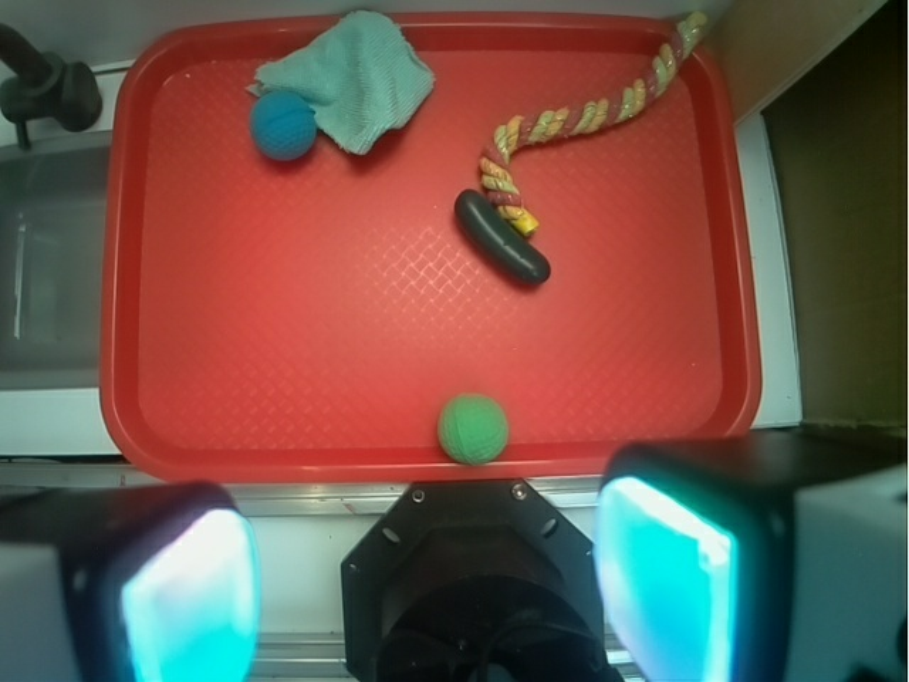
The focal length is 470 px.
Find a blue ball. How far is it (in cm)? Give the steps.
Pixel: (281, 124)
Opposite edges: (274, 90), (291, 159)
Apparent size = sqrt((291 - 274)^2 + (159 - 90)^2) = 71 px
Actual size ≈ 4.0 cm
Depth = focal length * actual size / apparent size = 470 * 4.0 / 71 = 26.5 cm
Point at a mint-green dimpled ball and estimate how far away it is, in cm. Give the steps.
Pixel: (472, 428)
Opposite edges: (438, 429), (509, 429)
Apparent size = 509 - 438 = 71 px
Actual size ≈ 3.9 cm
Depth = focal length * actual size / apparent size = 470 * 3.9 / 71 = 25.8 cm
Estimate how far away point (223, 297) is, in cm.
29.0
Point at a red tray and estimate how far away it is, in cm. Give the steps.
Pixel: (286, 357)
Opposite edges: (106, 250), (746, 245)
Apparent size = sqrt((746 - 106)^2 + (250 - 245)^2) = 640 px
Actual size ≈ 40.3 cm
Depth = focal length * actual size / apparent size = 470 * 40.3 / 640 = 29.6 cm
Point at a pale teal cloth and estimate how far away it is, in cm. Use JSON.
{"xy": [357, 78], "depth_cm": 27.8}
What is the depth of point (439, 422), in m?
0.27
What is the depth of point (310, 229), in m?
0.30
